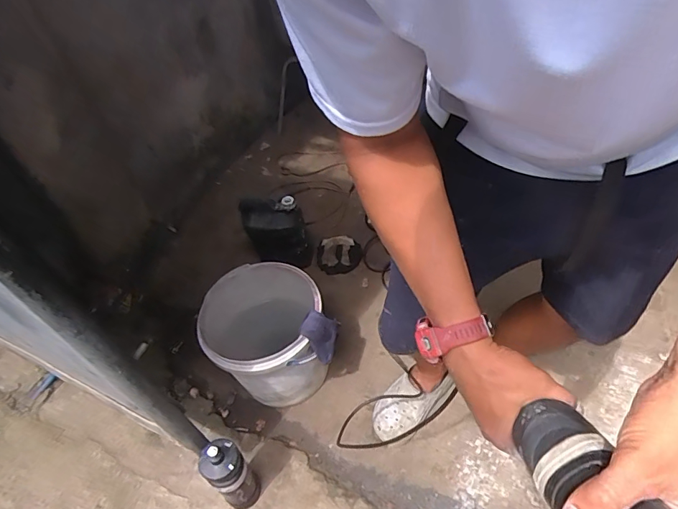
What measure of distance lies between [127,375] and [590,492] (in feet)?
2.02

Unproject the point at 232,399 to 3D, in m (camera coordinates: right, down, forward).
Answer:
(-0.303, 0.411, 1.203)

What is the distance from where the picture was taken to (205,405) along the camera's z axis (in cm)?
118.5

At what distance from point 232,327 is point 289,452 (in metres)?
0.35

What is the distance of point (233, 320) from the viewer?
1.09 m

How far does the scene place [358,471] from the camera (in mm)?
1047

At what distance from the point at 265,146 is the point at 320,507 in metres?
1.47

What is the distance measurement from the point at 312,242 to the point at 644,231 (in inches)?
46.98

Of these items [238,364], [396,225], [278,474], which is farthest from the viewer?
[278,474]

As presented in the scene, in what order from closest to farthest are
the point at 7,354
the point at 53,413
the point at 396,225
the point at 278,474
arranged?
the point at 396,225 → the point at 278,474 → the point at 53,413 → the point at 7,354

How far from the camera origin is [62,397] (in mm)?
1227

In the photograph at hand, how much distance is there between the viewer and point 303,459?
42.20 inches

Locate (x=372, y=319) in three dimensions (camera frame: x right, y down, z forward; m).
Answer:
(0.104, 0.202, 1.315)

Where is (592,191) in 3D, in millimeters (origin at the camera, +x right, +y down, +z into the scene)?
(318, -79, 531)

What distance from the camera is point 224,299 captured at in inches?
42.20

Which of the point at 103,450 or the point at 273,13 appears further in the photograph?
the point at 273,13

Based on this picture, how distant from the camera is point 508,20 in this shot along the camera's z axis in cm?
23.7

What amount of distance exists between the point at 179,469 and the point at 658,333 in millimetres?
1310

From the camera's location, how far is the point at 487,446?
40.74 inches

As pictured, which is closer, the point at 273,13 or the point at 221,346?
the point at 221,346

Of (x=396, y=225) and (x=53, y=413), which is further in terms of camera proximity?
(x=53, y=413)

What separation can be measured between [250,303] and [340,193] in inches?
30.84

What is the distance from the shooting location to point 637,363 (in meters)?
1.11
